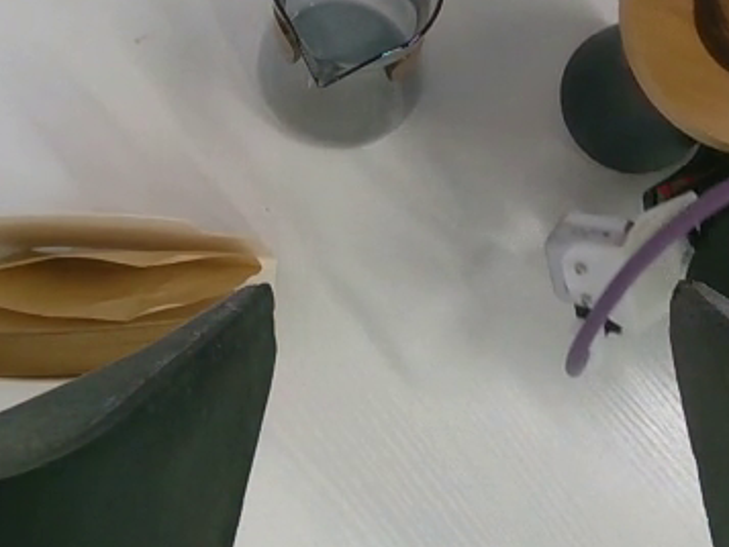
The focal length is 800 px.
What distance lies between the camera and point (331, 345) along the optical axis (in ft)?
1.44

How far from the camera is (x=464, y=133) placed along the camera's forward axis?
1.478 ft

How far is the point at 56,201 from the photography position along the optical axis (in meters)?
0.43

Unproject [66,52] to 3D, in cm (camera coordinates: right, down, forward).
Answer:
(-15.6, -11.8, 43.7)

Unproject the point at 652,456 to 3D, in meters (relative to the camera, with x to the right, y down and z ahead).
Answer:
(0.165, 0.105, 0.448)

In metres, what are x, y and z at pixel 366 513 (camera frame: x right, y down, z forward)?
(0.003, 0.125, 0.435)

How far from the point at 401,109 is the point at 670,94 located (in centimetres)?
17.0

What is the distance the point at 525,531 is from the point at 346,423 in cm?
11.5

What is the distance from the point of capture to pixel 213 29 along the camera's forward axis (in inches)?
17.47

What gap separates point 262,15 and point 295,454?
0.783ft

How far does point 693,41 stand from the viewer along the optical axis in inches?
12.50

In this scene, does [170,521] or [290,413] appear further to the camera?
[290,413]

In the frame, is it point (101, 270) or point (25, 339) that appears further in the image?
point (101, 270)

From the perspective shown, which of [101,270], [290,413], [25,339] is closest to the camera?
[25,339]

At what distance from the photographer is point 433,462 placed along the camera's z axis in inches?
17.28

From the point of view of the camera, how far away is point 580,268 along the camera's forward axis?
366 millimetres

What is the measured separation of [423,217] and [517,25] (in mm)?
129

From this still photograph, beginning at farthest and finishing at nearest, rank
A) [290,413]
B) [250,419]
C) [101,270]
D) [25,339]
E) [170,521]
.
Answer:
[290,413] > [101,270] > [25,339] > [250,419] > [170,521]

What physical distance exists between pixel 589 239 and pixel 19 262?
9.44 inches

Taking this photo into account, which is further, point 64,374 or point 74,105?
point 74,105

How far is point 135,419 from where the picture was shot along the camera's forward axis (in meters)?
0.10

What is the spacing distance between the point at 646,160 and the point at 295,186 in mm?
204

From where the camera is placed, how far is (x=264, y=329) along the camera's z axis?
149 mm
